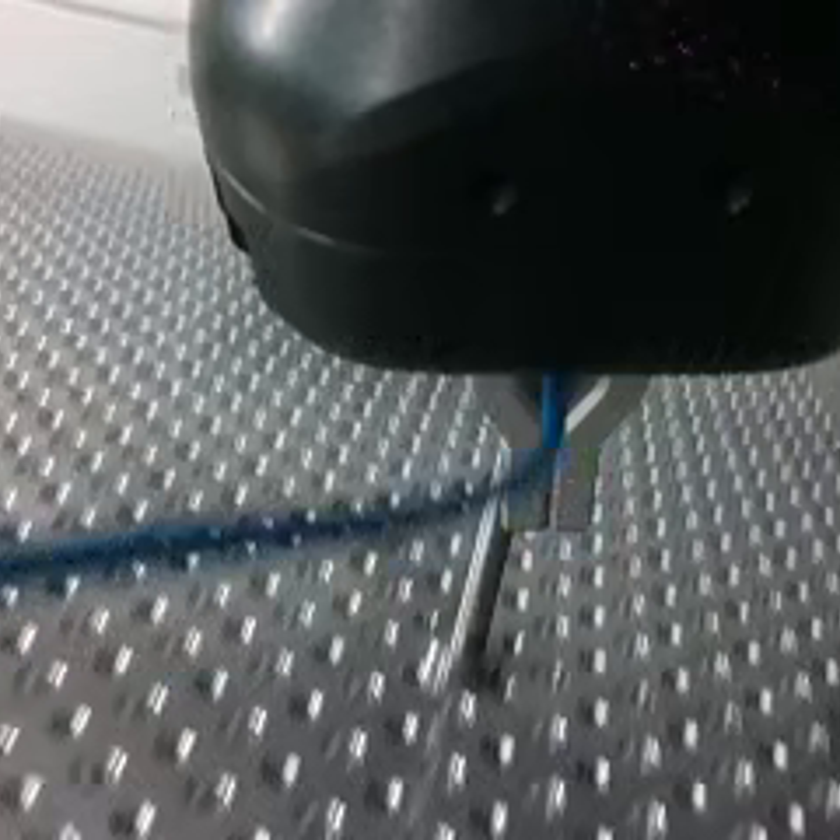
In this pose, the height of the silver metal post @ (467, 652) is 36 millimetres.
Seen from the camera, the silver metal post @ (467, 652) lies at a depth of 238 millimetres.
